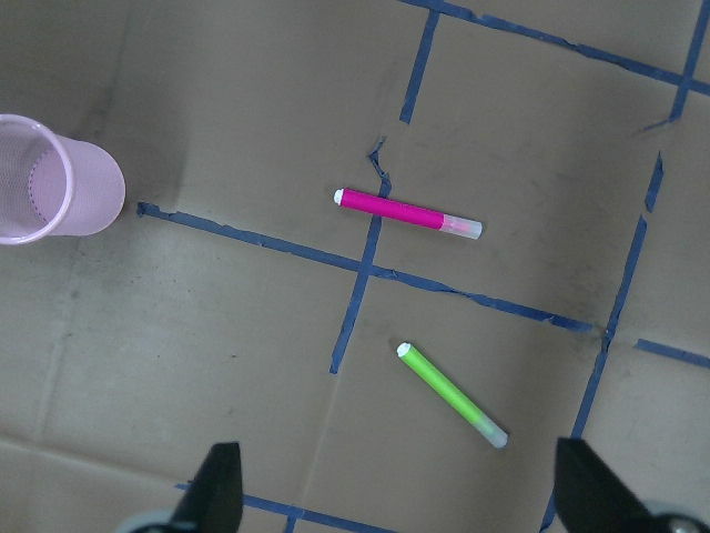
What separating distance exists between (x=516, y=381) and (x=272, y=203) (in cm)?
28.0

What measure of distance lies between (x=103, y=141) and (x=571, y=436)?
1.664ft

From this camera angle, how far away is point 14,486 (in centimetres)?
47.0

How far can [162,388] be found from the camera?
0.468 m

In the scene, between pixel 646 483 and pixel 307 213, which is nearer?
pixel 307 213

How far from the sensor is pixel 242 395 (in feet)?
1.549

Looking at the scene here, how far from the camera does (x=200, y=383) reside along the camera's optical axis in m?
0.470

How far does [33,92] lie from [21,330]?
0.210 metres

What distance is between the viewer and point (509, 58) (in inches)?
18.00

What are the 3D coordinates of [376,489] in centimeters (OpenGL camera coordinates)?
(1.5, -21.3, -48.4)

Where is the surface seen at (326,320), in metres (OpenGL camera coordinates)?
(-0.032, -0.052, -0.470)

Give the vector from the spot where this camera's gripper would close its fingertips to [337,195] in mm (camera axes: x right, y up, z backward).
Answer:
(-32, 120, -294)

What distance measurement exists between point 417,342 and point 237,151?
0.777 ft

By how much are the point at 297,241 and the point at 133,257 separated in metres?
0.147

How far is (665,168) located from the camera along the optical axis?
18.55 inches

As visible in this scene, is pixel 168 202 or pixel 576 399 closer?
pixel 168 202

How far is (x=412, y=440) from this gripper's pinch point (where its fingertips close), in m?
0.342

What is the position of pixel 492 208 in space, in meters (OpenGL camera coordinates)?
(0.119, 0.050, -0.468)

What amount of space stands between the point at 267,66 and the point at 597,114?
299 millimetres

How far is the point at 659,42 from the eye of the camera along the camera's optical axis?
461 mm

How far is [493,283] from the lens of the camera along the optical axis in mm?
474

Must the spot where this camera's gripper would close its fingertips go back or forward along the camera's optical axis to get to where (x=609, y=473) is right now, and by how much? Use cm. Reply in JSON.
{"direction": "back", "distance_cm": 3.6}

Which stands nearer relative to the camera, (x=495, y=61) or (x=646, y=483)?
(x=495, y=61)

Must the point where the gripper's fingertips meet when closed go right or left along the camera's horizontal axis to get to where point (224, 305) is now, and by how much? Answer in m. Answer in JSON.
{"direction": "left", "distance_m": 0.134}

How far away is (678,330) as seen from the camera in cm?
48.4
